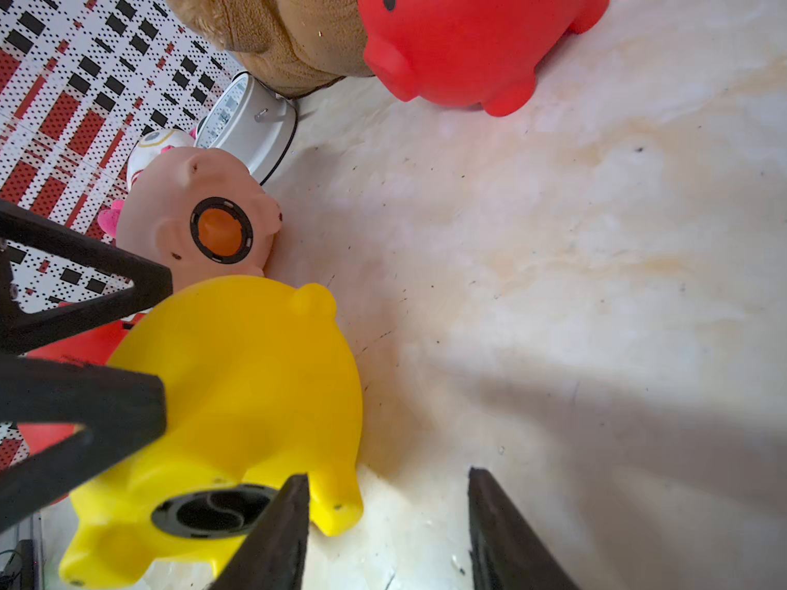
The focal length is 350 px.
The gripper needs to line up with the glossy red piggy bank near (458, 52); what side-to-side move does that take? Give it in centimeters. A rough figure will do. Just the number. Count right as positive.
3
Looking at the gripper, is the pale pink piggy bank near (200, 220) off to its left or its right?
left
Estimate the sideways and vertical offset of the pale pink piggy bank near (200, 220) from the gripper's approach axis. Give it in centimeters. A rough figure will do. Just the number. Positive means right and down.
[-13, -3]
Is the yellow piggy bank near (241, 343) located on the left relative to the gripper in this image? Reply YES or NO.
YES
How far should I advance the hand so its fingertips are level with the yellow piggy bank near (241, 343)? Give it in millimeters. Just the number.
34
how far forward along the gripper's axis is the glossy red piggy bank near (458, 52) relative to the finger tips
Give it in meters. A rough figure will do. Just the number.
0.12
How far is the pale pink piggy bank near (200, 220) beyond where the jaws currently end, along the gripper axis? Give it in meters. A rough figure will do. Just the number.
0.17
